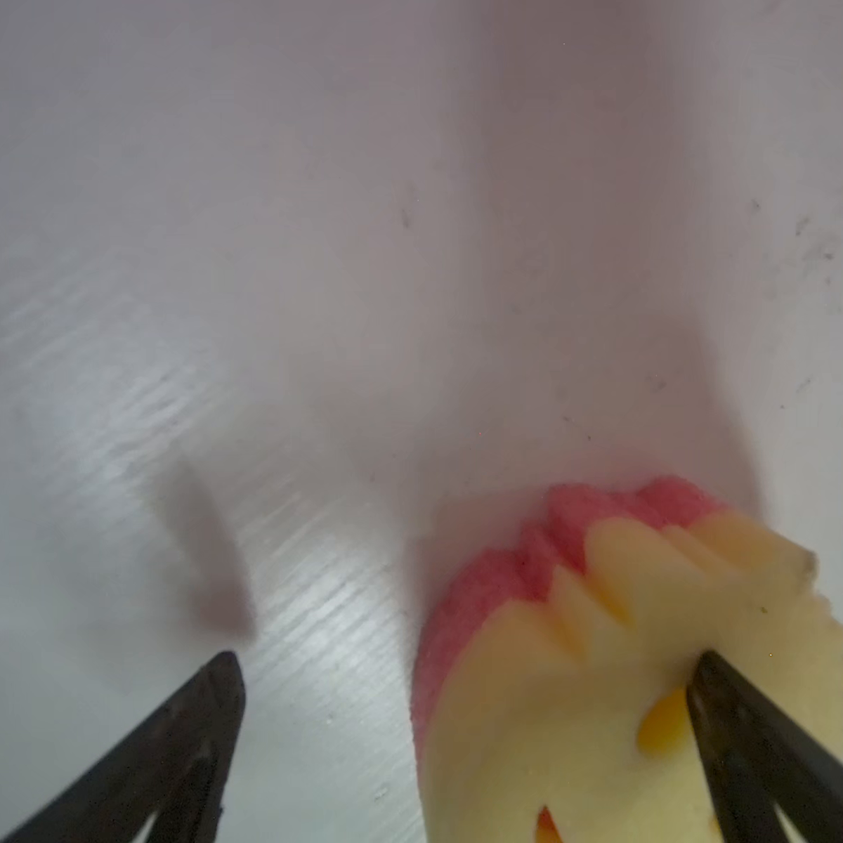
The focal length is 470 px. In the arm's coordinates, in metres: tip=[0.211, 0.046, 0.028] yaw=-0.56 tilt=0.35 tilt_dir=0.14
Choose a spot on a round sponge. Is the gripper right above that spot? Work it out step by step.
Round sponge: at (586, 692)
Where the gripper would land: (459, 686)
Gap right in the image ≈ 0.017 m
Gap up in the image ≈ 0.010 m
Image right, in the arm's axes = (cos(yaw), sin(yaw)) = (cos(-0.56), sin(-0.56)) = (0.847, -0.531)
Image up, in the arm's axes = (-sin(yaw), cos(yaw)) = (0.531, 0.847)
Move = gap right × image right + gap up × image up = 0.017 × (0.847, -0.531) + 0.010 × (0.531, 0.847) = (0.020, -0.001) m
Target = tip + move = (0.211, 0.046) + (0.020, -0.001) = (0.231, 0.045) m
Distance to move = √(0.020² + (-0.001)²) = 0.02002 m
Lined up (within 0.02 m)? 0.02002 ≥ 0.02, so no
